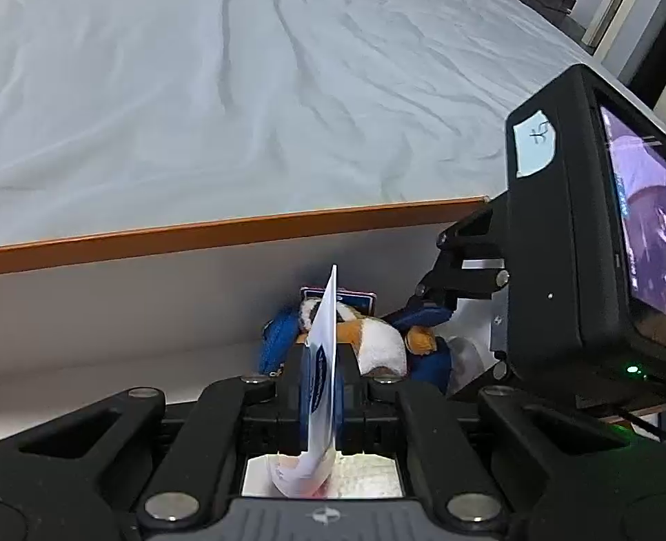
How far off is pixel (313, 115) from whoever took this picture?
A) 69 inches B) 18 inches C) 36 inches D) 9 inches

B

From the camera's point of view, is pixel (45, 245) more than 10 inches away?
A) No B) Yes

A

8 inches: is pixel (154, 42) farther than that from the camera?
A) Yes B) No

A

